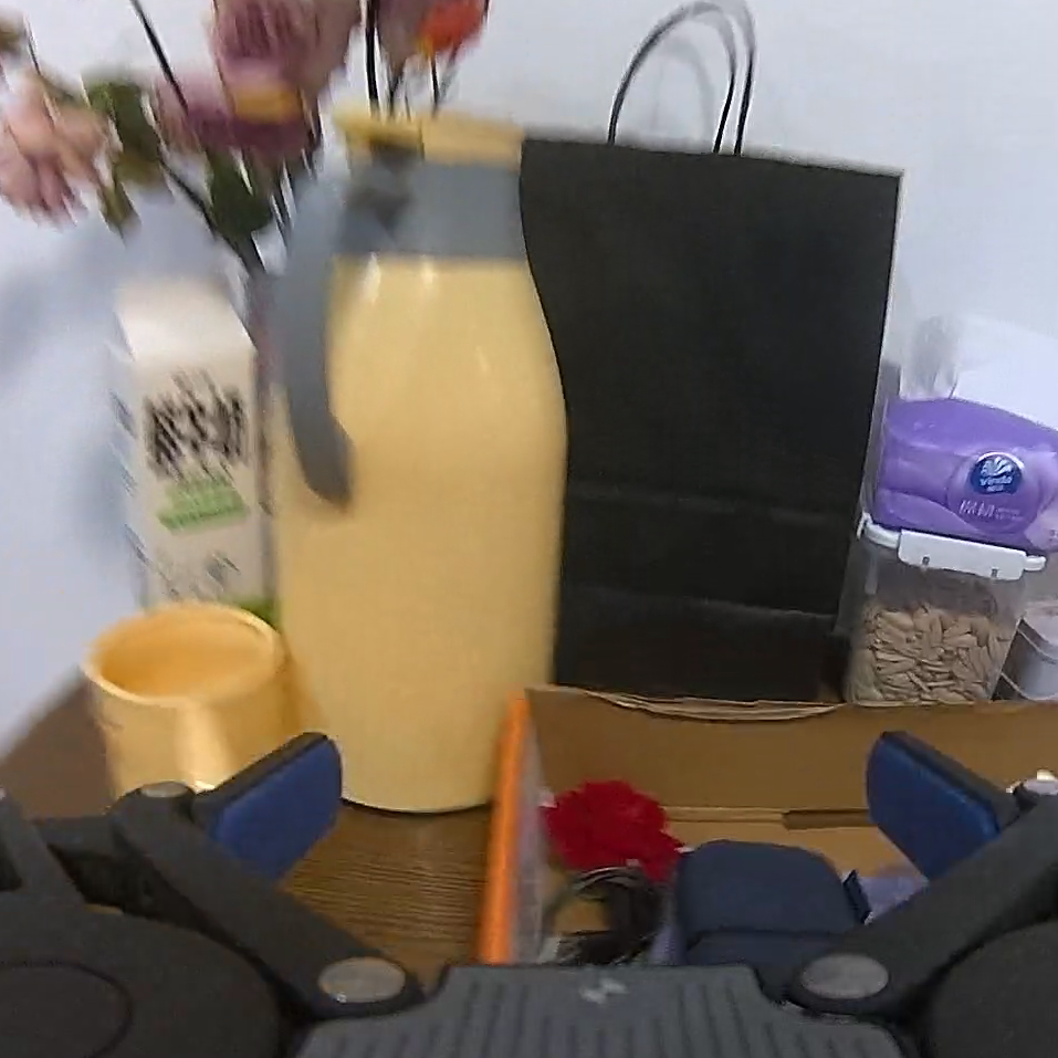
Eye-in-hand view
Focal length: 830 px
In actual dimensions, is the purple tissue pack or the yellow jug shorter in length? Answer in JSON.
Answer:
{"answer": "purple tissue pack"}
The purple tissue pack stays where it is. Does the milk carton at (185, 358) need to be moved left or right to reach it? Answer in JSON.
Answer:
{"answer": "right"}
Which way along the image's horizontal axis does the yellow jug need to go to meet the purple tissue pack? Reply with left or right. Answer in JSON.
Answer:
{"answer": "right"}
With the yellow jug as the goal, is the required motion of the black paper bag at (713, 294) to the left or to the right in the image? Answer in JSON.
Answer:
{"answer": "left"}
